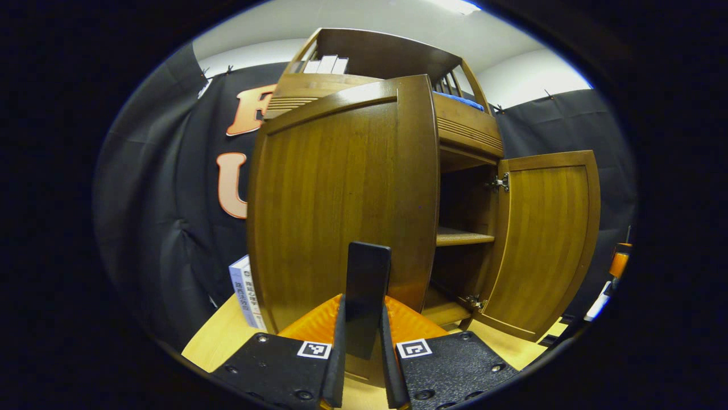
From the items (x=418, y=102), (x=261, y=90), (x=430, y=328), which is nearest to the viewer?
(x=430, y=328)

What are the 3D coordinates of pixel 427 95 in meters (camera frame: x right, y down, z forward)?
(0.059, -0.114, 0.126)

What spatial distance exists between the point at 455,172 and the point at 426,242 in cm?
53.1

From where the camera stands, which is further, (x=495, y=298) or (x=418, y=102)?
(x=495, y=298)

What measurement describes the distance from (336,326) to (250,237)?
25.6cm

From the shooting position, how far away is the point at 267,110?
267 mm

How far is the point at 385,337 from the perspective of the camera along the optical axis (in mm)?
71

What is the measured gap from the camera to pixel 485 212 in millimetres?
417

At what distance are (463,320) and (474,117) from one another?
2.255 feet

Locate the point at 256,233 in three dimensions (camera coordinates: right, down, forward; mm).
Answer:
(-173, 47, 263)

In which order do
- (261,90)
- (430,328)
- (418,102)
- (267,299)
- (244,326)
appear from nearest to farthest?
(430,328)
(418,102)
(267,299)
(244,326)
(261,90)

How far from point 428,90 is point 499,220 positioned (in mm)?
407

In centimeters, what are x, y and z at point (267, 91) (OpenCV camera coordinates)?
(-46.1, -64.8, 62.8)

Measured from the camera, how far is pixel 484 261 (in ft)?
1.325

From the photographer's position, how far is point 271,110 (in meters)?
0.269

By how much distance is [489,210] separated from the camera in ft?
1.316

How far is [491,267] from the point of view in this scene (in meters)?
0.376

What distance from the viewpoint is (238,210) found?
66.9 cm

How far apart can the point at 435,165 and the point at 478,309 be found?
53.4 centimetres

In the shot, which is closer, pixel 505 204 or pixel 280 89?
pixel 280 89

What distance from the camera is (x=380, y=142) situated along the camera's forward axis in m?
0.152

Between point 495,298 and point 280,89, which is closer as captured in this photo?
point 280,89

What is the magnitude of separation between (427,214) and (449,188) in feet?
1.772
